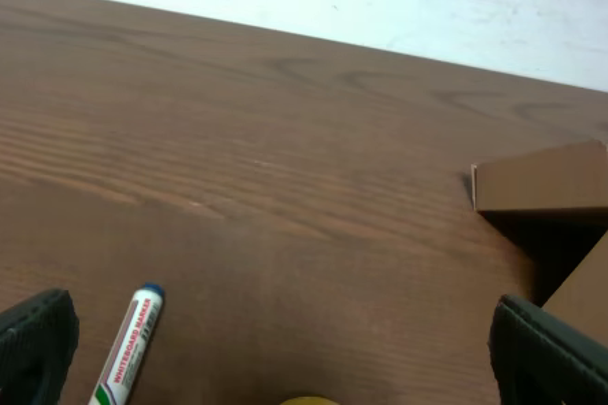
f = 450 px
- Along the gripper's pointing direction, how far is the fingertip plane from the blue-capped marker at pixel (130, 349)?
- 82mm
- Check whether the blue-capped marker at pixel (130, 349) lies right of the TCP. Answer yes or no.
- No
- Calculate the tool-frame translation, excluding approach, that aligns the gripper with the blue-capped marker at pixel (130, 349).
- Left: 73mm, then down: 107mm
